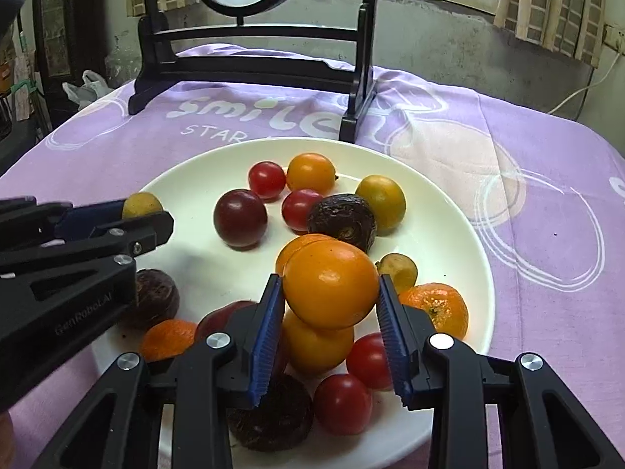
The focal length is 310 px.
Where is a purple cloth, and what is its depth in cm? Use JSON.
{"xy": [589, 285], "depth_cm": 18.4}
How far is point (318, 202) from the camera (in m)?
0.19
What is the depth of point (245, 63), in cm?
38.4
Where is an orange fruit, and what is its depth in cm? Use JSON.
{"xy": [330, 283], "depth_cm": 10.5}
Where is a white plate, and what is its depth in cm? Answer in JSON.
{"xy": [436, 235], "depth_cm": 21.1}
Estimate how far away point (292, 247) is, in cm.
16.8
